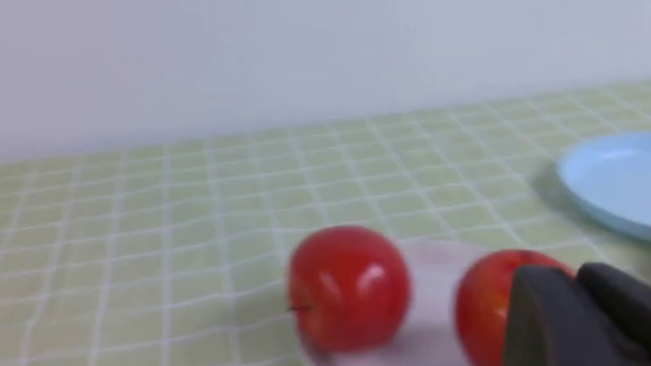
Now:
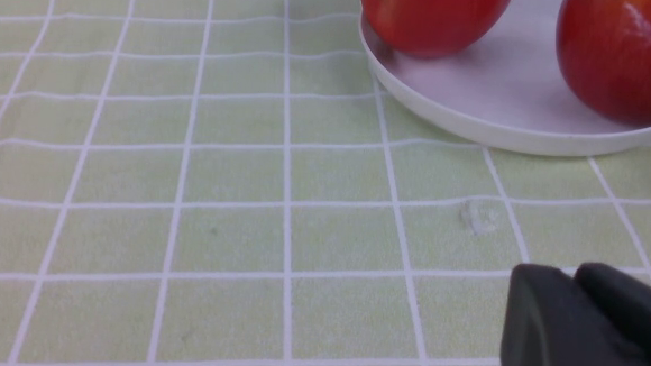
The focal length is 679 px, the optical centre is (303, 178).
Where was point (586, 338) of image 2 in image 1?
on the gripper
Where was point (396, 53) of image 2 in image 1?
[331, 353]
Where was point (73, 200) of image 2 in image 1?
out of view
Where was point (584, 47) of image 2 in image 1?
[475, 342]
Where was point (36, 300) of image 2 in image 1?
out of view
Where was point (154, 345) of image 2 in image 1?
out of view
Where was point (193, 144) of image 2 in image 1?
out of view
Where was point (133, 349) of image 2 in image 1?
out of view
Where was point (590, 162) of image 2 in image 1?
out of view
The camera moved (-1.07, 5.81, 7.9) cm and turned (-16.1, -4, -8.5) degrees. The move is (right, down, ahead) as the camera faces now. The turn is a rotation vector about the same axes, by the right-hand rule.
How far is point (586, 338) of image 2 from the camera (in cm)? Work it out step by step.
Same point in image 1: it moves with the camera, so can't triangulate
Estimated depth ≈ 8.6 cm
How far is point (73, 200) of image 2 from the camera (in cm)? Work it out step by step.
Same point in image 1: out of view, so can't triangulate
Estimated depth ≈ 29.6 cm
